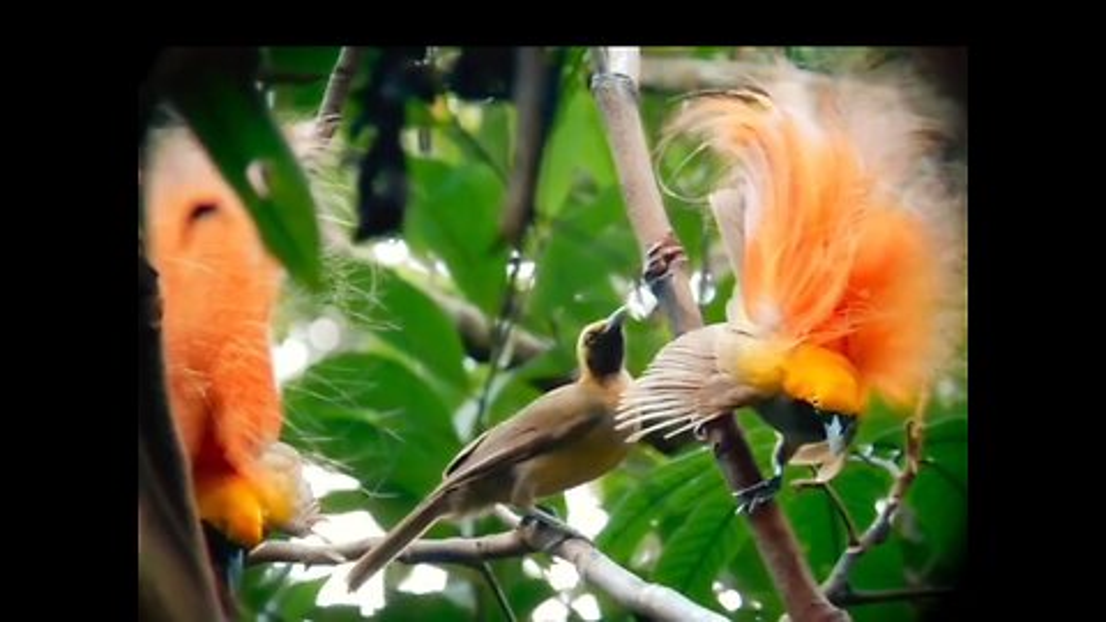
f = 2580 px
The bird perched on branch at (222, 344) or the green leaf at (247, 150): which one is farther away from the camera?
bird perched on branch
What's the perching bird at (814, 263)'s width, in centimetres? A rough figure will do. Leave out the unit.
21
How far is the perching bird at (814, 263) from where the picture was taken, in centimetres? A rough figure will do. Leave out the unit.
217
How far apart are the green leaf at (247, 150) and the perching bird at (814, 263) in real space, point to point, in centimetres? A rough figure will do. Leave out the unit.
66
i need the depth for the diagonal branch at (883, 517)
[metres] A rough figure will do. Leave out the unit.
2.17
